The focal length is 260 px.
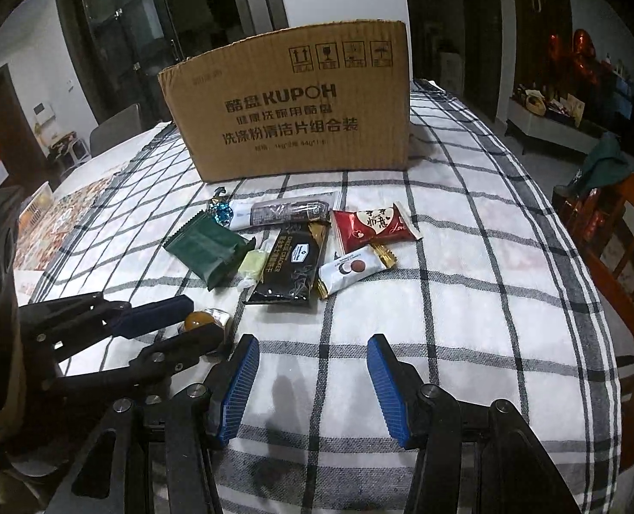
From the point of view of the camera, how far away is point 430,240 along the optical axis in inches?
7.41

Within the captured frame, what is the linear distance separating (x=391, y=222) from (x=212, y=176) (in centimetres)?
21.5

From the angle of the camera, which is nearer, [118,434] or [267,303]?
[118,434]

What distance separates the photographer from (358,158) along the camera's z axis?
0.248 m

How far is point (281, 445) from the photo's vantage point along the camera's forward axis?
0.371 ft

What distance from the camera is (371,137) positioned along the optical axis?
227 millimetres

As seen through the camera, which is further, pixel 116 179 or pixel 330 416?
pixel 116 179

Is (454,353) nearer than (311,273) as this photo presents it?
Yes

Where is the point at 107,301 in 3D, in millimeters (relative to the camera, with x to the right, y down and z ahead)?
(-137, 27, 131)

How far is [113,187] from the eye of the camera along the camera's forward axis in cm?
40.2

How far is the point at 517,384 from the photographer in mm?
108

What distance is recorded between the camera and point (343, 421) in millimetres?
118

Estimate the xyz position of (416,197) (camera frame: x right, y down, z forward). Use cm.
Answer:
(8.9, -5.4, 22.2)

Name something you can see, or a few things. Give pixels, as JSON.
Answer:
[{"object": "printed mat", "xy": [60, 227]}]

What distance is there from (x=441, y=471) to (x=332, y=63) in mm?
248

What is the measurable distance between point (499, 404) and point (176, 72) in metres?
0.320

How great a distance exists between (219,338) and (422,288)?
0.131m

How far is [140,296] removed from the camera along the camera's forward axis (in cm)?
19.7
